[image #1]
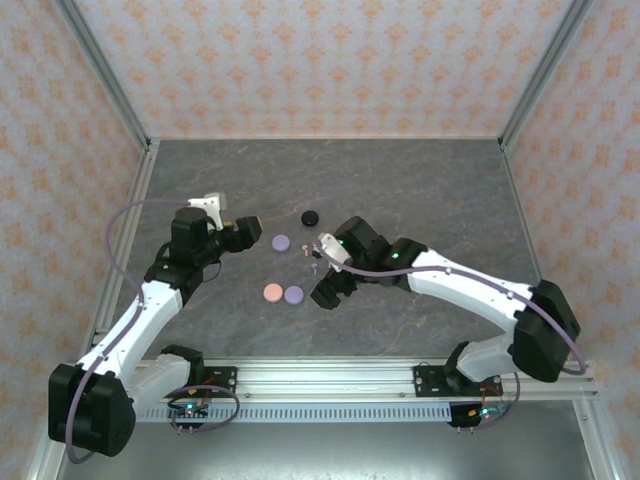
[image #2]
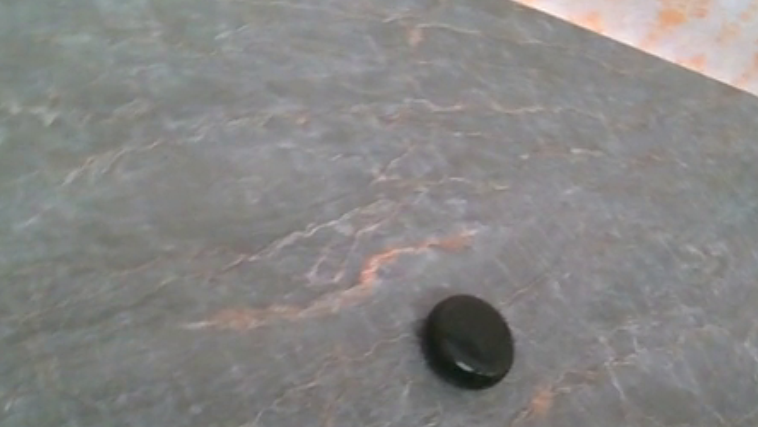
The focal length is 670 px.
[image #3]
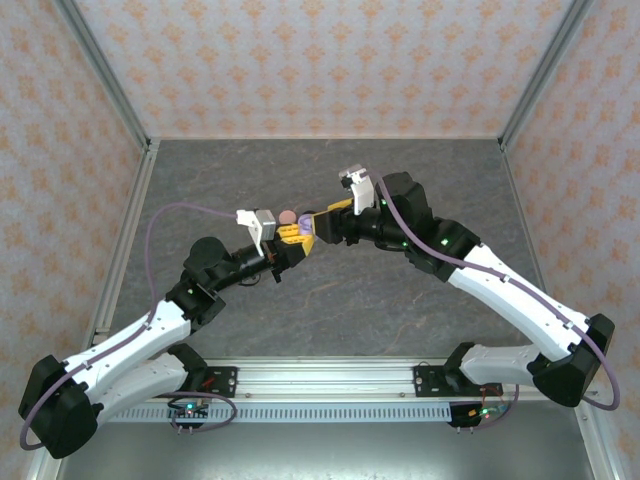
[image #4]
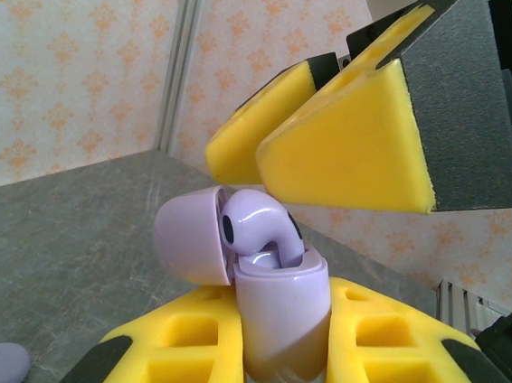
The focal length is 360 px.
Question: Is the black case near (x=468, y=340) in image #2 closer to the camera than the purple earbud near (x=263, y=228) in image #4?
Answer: no

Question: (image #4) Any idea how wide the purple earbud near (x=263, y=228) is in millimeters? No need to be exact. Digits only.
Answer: 12

